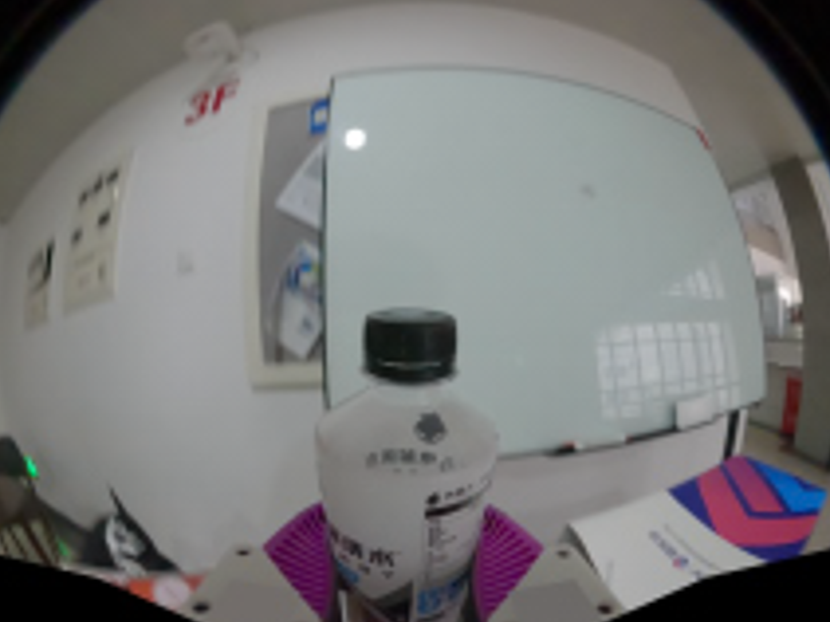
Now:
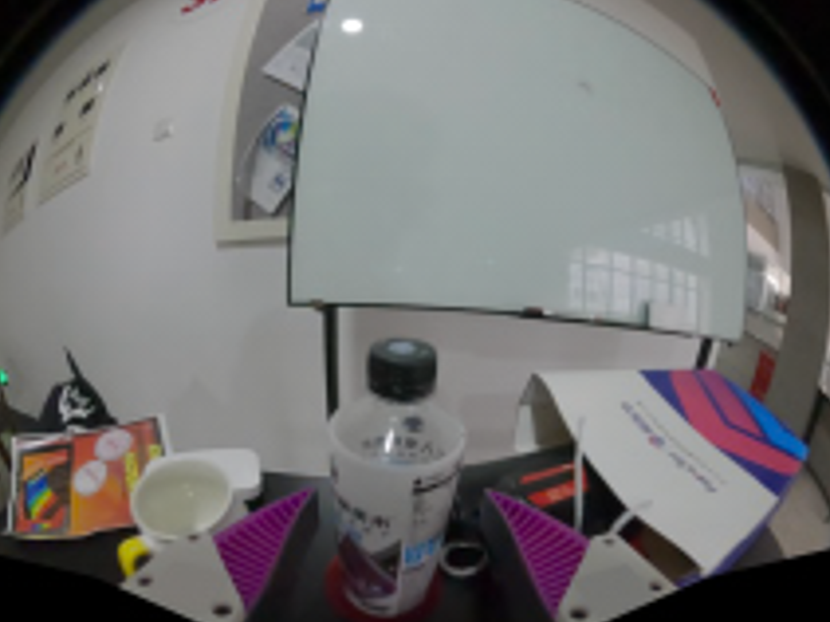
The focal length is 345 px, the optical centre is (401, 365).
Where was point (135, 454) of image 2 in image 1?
hidden
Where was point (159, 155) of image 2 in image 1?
[184, 289]
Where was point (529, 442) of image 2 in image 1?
hidden
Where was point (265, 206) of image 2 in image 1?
[296, 351]
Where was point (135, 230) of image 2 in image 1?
[168, 364]
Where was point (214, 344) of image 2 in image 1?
[256, 481]
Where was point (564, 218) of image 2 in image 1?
[586, 346]
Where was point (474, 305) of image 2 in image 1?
[508, 450]
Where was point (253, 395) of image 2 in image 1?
hidden
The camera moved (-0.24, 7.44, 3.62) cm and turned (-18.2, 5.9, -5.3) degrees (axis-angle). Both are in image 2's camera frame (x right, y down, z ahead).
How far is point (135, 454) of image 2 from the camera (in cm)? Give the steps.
In image 1: hidden, so can't triangulate
Depth ≈ 30.7 cm
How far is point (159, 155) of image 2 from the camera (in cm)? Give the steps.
In image 1: (184, 289)
Lens distortion: too large to triangulate
Depth ≈ 75.6 cm
